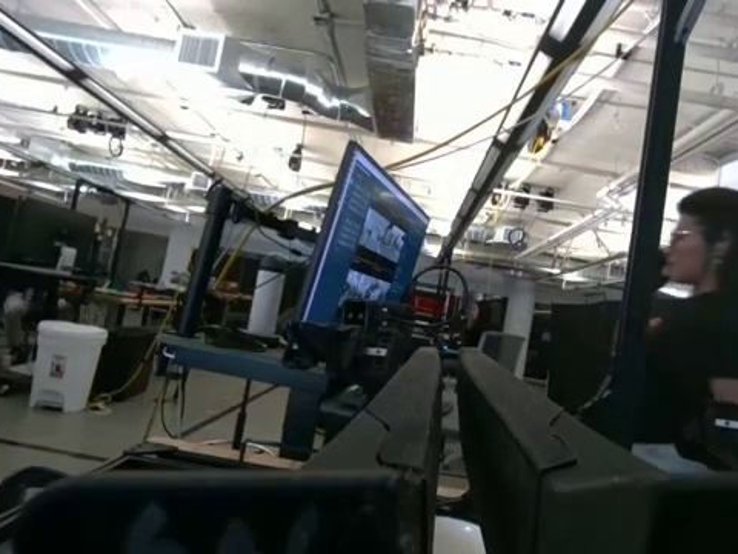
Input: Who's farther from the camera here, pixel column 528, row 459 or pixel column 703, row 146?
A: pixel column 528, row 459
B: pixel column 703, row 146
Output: B: pixel column 703, row 146
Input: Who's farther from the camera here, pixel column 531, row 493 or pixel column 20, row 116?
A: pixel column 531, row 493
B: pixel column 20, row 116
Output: B: pixel column 20, row 116
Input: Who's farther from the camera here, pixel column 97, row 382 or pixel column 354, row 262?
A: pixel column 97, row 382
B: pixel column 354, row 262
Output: A: pixel column 97, row 382
